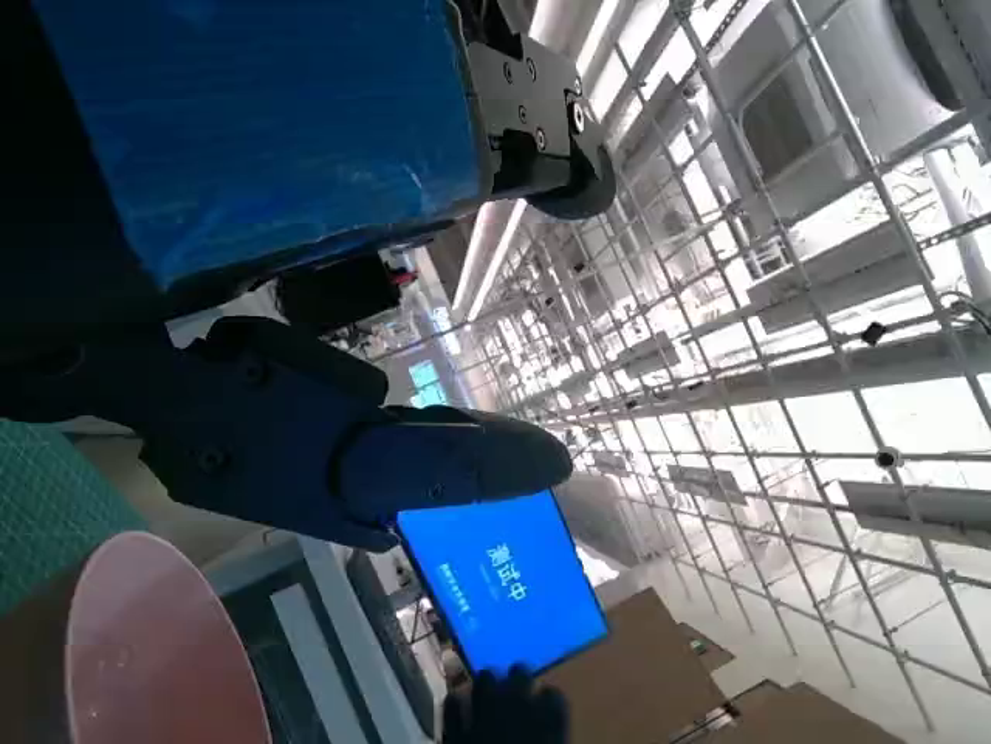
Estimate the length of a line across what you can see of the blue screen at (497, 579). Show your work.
Physical span ≈ 30.1 cm
Opposite edges: (435, 607), (575, 545)
Apparent span = √((575 − 435)² + (607 − 545)²) = 153 px
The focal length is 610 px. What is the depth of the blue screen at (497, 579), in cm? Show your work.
Distance = focal length × physical span / apparent span = 610 × 30.1 / 153 = 120.0 cm
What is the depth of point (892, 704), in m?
3.804
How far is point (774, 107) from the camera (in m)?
3.026
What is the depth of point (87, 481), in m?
0.510
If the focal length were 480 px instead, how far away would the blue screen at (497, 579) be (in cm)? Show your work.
Distance = focal length × physical span / apparent span = 480 × 30.1 / 153 = 94.4 cm
